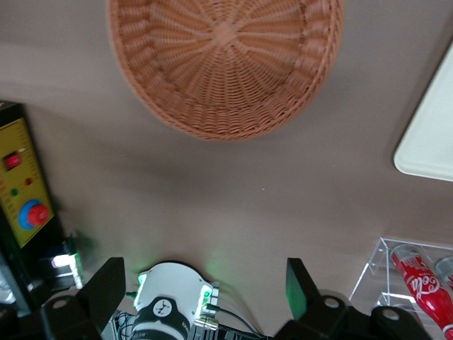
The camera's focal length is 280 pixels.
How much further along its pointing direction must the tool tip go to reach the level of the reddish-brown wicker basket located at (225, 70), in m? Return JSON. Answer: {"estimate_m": 0.273}
